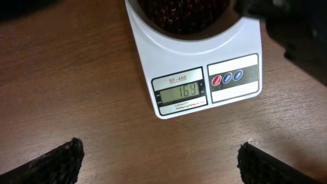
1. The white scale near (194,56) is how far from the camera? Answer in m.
approx. 0.21 m
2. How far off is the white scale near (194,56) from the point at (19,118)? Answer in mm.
approx. 261 mm
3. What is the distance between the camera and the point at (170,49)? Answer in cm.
approx. 20 cm
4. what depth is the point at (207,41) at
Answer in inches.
approx. 8 in
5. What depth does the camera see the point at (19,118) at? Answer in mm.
approx. 238 mm
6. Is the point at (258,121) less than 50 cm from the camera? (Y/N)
Y
